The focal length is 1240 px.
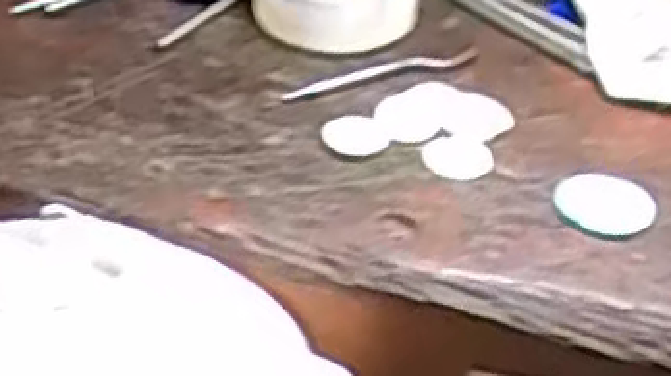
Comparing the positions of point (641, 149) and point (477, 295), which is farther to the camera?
point (641, 149)

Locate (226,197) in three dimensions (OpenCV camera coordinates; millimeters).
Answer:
(-18, 2, 201)

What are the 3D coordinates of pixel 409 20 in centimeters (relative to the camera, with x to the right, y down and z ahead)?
(1.4, -3.3, 23.9)

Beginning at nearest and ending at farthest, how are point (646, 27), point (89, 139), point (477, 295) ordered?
point (477, 295), point (89, 139), point (646, 27)

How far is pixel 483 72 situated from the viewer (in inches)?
9.25

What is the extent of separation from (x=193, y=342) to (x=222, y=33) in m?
0.077

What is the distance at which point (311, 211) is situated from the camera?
20.1 centimetres

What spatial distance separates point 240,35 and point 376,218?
6.0 cm

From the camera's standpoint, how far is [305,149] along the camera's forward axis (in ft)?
0.690

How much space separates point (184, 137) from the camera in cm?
21.2

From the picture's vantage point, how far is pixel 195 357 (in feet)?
0.599

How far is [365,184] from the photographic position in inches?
8.10

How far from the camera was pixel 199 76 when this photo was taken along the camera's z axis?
227mm

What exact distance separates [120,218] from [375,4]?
6.8 centimetres

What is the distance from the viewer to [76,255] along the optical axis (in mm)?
197

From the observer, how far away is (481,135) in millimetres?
216

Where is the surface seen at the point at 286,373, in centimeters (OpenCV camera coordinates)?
(-0.7, 2.7, 18.3)

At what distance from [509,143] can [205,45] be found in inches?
2.45

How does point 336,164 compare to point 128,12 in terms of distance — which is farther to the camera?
point 128,12

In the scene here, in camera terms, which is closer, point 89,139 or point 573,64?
point 89,139

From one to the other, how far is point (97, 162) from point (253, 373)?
1.88 inches

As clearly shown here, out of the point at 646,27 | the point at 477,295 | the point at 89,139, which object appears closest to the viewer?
the point at 477,295
